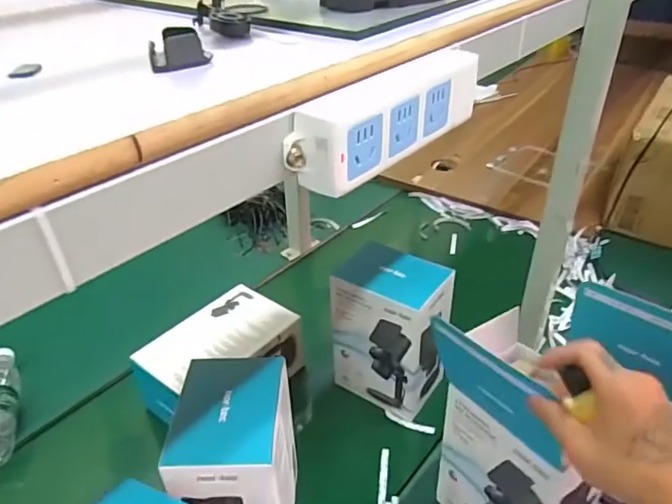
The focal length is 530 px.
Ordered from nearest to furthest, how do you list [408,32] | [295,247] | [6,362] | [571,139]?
[408,32], [571,139], [6,362], [295,247]

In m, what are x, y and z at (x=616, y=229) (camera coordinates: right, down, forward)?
(0.673, -0.055, 1.273)

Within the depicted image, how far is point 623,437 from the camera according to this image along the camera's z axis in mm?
368

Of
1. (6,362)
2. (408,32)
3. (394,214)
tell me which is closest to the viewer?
(408,32)

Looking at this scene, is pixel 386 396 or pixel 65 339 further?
pixel 65 339

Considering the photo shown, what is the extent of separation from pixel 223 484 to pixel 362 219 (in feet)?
3.02

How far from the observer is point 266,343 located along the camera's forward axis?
2.809 ft

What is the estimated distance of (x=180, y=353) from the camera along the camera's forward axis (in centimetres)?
83.4

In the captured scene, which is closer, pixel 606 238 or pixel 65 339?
pixel 65 339

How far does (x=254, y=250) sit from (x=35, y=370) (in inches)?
20.12

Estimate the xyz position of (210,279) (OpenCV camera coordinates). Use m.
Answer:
(-0.288, 0.063, 1.233)

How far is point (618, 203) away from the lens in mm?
1257

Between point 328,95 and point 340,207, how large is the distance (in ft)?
3.50

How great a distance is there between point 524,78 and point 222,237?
57.30 inches

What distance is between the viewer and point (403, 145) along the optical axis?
13.75 inches

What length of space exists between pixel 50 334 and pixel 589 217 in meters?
1.24

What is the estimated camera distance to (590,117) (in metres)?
0.70

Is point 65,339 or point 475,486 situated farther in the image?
point 65,339

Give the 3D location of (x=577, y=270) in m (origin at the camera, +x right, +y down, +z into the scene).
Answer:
(0.531, 0.040, 1.166)

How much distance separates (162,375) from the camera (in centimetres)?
79.6

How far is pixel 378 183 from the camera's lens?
1498 millimetres

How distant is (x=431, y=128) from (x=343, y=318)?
496 millimetres

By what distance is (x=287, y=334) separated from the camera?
0.88m
